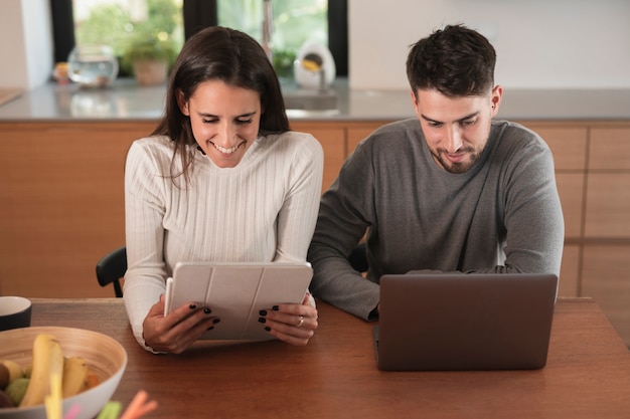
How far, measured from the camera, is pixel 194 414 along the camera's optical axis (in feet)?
4.52

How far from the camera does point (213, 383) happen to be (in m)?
1.47

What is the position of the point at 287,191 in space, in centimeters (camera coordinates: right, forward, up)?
(-6, 185, 4)

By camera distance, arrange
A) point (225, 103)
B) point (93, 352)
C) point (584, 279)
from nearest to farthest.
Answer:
point (93, 352), point (225, 103), point (584, 279)

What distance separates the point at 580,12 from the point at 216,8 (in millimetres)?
1461

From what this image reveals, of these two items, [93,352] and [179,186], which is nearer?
[93,352]

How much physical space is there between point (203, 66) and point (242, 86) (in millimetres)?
82

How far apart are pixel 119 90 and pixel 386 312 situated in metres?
2.40

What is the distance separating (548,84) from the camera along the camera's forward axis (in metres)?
3.60

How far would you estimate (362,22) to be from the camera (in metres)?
3.56

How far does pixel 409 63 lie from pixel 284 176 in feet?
1.14

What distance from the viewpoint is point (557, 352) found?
157 cm

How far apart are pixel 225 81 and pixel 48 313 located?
22.2 inches

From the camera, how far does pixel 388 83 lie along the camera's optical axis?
364 centimetres

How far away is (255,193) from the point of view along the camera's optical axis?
6.07ft

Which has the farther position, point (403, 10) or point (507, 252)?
point (403, 10)

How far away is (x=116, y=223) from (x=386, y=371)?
1.87 metres

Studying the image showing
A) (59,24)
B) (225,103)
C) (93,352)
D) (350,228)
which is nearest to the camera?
(93,352)

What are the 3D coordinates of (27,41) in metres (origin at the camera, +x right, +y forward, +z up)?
(-1.13, 3.57, 0.66)

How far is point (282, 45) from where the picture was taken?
12.5ft

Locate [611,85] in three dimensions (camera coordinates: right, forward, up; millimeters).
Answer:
(1177, 3594, 492)

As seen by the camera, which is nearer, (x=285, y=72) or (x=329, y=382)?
(x=329, y=382)

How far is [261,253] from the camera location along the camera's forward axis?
73.7 inches
